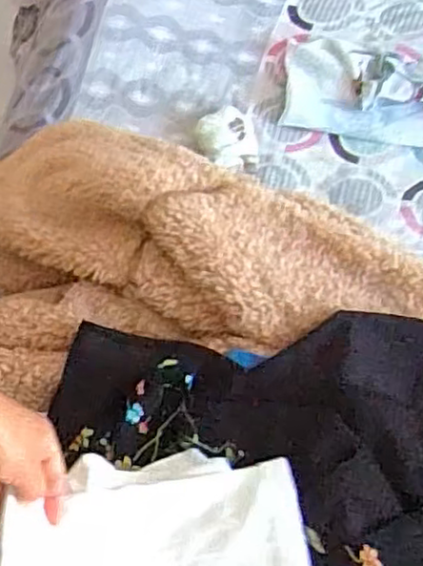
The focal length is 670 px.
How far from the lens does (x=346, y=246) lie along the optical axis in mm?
684

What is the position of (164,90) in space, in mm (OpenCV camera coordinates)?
(-64, -262, 900)

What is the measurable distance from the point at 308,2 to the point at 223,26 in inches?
5.01

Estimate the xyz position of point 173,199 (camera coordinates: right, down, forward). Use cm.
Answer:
(-3.8, -8.3, 65.5)

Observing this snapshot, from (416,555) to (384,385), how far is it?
0.137 meters

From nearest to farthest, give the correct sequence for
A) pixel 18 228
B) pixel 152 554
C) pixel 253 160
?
pixel 152 554, pixel 18 228, pixel 253 160

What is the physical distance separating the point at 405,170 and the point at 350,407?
0.414 meters

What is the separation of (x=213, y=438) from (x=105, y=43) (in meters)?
0.567

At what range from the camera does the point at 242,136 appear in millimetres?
857

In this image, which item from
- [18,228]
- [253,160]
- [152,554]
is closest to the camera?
[152,554]

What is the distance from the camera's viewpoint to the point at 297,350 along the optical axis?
24.34 inches

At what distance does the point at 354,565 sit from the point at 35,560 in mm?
247

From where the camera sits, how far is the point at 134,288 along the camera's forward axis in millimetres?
672

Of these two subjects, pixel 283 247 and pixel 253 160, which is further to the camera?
pixel 253 160

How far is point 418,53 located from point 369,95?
0.106 m

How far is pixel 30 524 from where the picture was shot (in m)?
0.491

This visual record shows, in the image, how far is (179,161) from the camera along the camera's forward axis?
2.310 feet

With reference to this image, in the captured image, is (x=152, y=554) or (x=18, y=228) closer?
(x=152, y=554)

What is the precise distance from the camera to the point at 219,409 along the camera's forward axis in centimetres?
60.5

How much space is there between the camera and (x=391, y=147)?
2.962 feet

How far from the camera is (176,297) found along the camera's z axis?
65.7cm

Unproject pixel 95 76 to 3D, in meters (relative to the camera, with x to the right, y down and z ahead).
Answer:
(-0.155, -0.277, 0.879)

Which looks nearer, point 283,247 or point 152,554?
point 152,554
